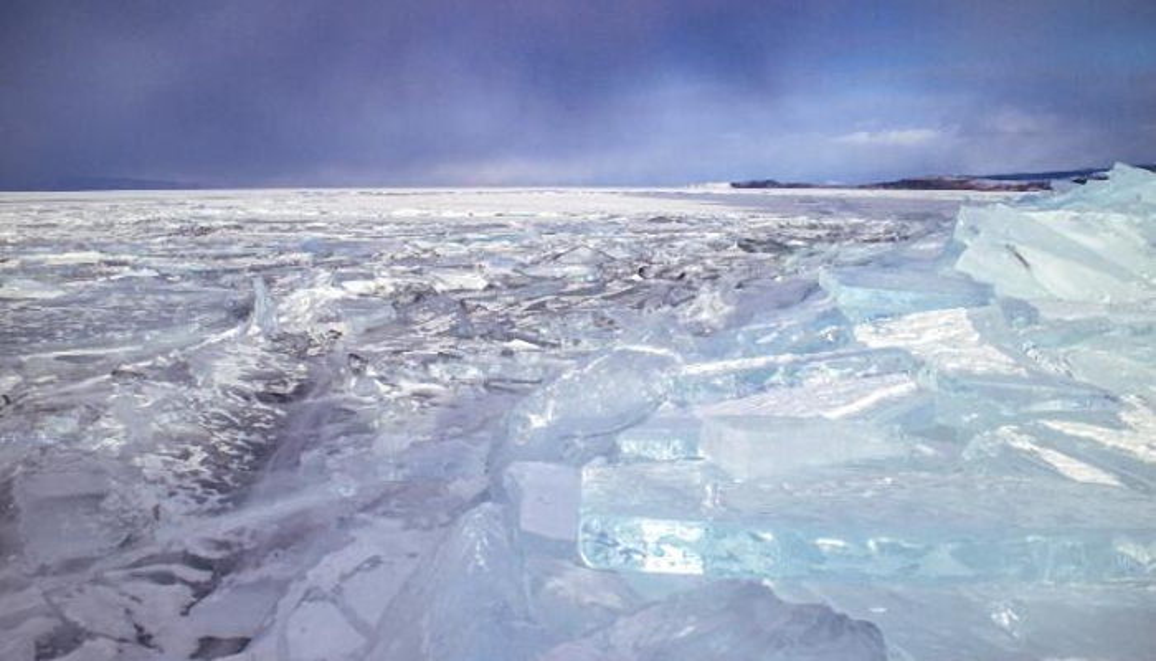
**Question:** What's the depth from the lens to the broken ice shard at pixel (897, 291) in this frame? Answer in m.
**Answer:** about 2.96 meters

